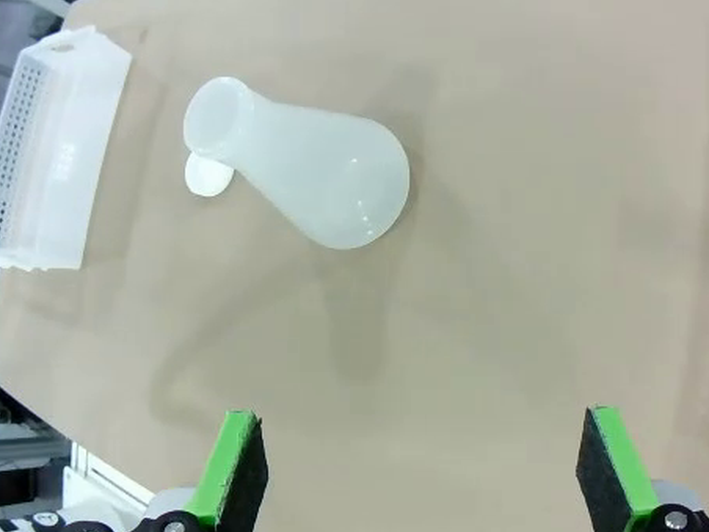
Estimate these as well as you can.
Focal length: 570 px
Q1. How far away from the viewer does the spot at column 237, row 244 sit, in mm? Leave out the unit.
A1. 502

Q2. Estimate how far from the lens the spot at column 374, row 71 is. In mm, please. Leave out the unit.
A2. 456

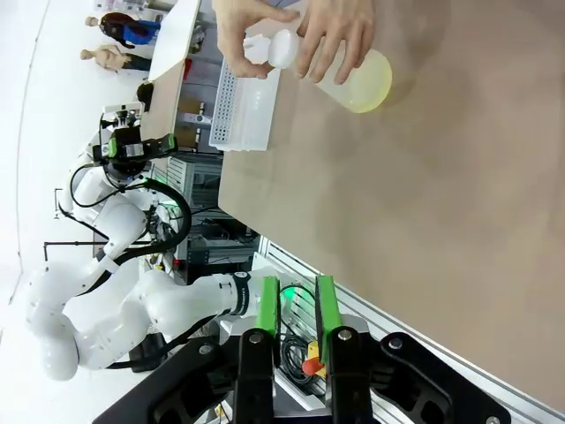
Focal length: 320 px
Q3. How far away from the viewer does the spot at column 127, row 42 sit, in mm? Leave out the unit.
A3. 3388

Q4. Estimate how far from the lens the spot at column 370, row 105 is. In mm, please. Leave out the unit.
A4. 456

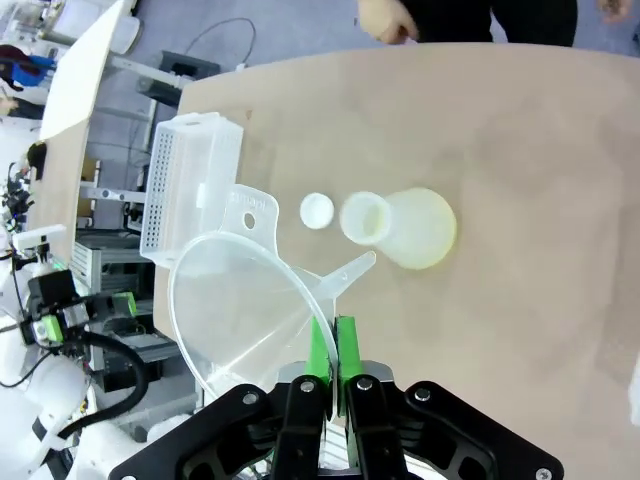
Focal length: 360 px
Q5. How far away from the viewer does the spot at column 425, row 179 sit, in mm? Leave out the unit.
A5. 456

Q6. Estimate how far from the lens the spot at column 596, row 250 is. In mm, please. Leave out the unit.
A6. 335

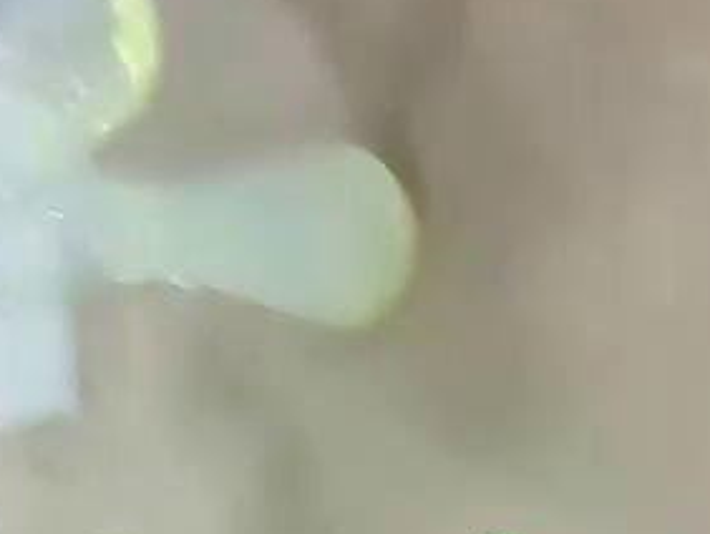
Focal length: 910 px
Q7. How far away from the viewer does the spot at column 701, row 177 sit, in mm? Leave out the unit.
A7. 390

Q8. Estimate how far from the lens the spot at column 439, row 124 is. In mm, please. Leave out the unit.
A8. 493

